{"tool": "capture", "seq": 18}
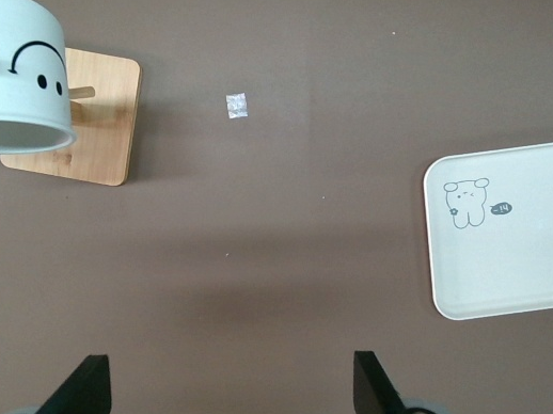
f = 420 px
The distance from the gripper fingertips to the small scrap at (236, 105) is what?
41.0 cm
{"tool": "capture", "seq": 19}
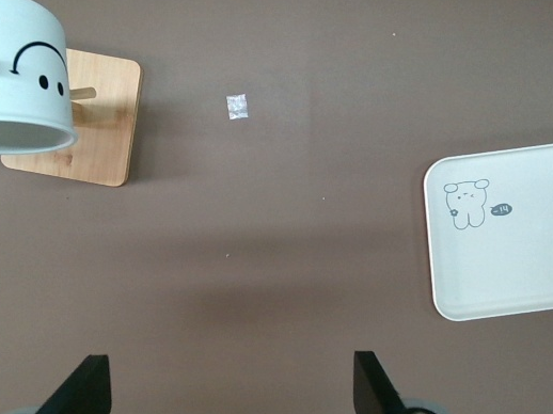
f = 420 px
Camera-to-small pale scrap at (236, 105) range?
52.7 cm
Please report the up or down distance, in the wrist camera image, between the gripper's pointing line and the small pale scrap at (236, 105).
up by 15.7 cm
